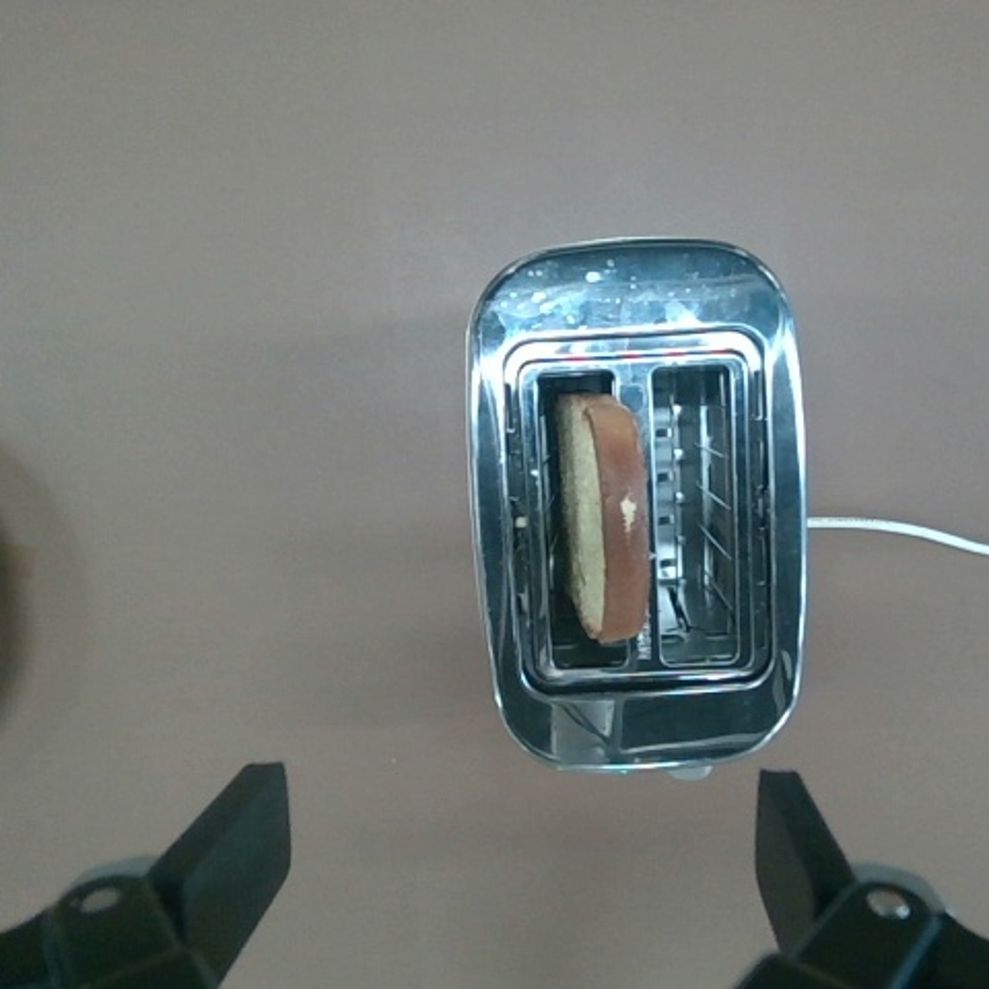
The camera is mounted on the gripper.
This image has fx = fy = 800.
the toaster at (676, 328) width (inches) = 6.0
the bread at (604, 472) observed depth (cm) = 31.2
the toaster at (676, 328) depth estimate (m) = 0.354
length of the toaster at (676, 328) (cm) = 24.6
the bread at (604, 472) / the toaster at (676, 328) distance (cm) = 8.4
